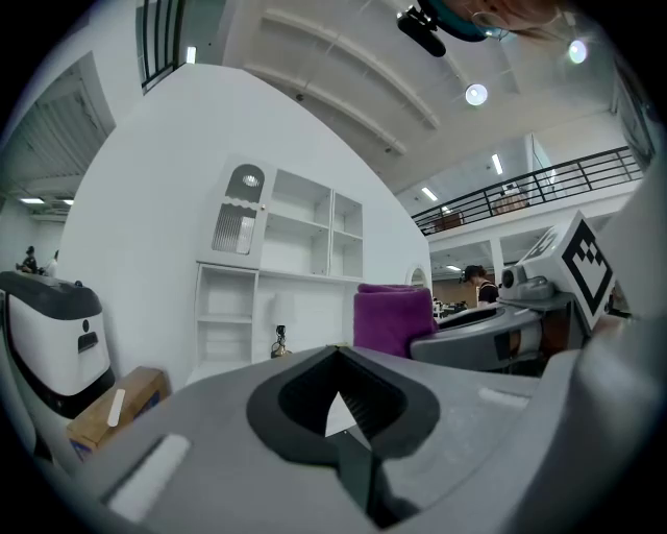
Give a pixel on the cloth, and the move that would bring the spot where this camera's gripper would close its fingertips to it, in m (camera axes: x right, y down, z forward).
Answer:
[390, 318], offset (0.039, -0.010, 0.019)

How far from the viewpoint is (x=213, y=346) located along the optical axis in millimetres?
711

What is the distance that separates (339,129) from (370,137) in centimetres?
104.2

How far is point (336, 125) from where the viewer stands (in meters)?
3.63

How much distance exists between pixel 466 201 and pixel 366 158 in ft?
11.05

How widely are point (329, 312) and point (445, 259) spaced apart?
5003 millimetres

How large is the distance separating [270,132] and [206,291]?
138.0 cm

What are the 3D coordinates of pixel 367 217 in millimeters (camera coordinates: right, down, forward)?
(320, -532, 1564)

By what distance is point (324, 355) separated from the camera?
9.6cm

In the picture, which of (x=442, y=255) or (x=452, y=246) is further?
(x=442, y=255)

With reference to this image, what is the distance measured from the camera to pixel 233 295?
0.84 meters

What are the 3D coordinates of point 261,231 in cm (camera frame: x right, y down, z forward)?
(-38.1, -19.2, 73.9)

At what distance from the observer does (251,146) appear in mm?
974

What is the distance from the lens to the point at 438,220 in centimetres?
391.1

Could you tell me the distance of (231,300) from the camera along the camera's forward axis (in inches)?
32.73

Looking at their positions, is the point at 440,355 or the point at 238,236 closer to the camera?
the point at 440,355

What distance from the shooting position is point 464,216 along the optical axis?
3.39 m

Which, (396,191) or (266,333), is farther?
(396,191)
